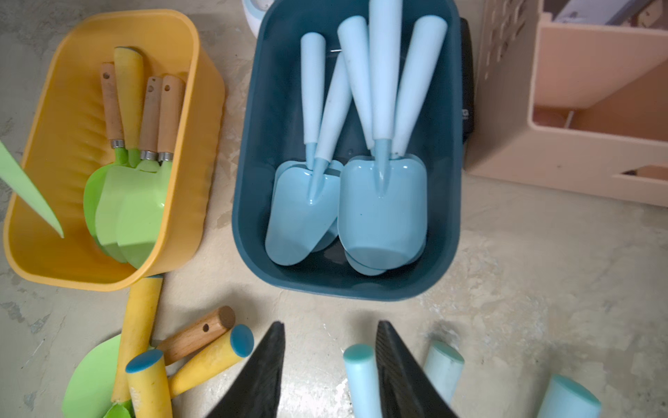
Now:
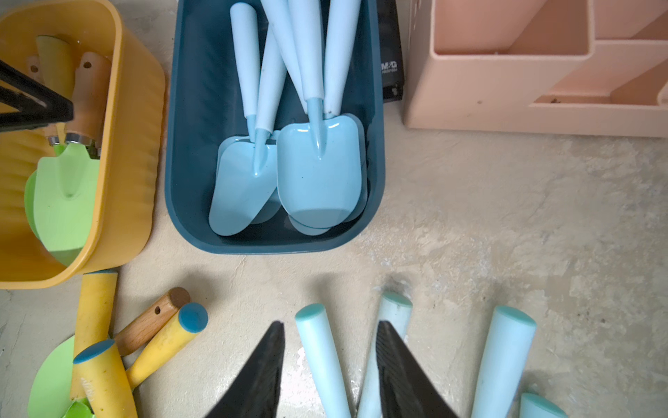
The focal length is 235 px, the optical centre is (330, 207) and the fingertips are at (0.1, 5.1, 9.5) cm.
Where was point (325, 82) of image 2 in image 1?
[395, 124]
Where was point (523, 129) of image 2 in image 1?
[593, 192]
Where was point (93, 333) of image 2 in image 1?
[139, 337]
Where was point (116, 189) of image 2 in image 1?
[180, 202]
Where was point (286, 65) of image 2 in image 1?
[356, 102]
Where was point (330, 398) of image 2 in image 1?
out of view
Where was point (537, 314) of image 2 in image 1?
[594, 387]
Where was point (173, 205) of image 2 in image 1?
[239, 230]
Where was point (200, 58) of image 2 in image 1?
[270, 83]
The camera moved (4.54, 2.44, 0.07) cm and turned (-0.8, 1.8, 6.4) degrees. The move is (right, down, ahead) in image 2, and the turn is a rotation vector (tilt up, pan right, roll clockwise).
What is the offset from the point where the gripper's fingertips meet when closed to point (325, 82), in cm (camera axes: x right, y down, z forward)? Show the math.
Match in image 1: (395, 124)
Lens distortion: small
Without the rotation = (395, 124) rotated by (0.8, -1.8, -6.4) degrees = (378, 115)
Shift in x = 378 - 325 = 53 px
Pixels from centre = 378 - 330 = 48 px
Depth = (focal length × move right - pixels from centre × move ahead) / shift = (235 × 4.54 - 48 × 0.07) / 53 = (1066.9 - 3.36) / 53 = 1063.54 / 53 = 20.1 cm
Right of the camera ≈ -0.4 cm
Down from the camera ≈ -10.0 cm
From the fingertips = (right, down, depth) - fingertips = (-0.4, -10.0, 20.1) - (0.1, 5.1, 9.5) = (-0.5, -15.1, 10.6) cm
Is that point where the fingertips would close? no
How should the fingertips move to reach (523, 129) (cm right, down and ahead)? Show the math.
Match in image 1: (593, 192)
Lens distortion: small
Without the rotation = (593, 192) rotated by (0.8, -1.8, -6.4) degrees = (574, 161)
Shift in x = 574 - 523 = 51 px
Pixels from centre = 574 - 330 = 244 px
Depth = (focal length × move right - pixels from centre × move ahead) / shift = (235 × 4.54 - 244 × 0.07) / 51 = (1066.9 - 17.08) / 51 = 1049.82 / 51 = 20.6 cm
Right of the camera ≈ 17.0 cm
Down from the camera ≈ -6.4 cm
From the fingertips = (right, down, depth) - fingertips = (17.0, -6.4, 20.6) - (0.1, 5.1, 9.5) = (16.9, -11.5, 11.1) cm
Is that point where the fingertips would close? no
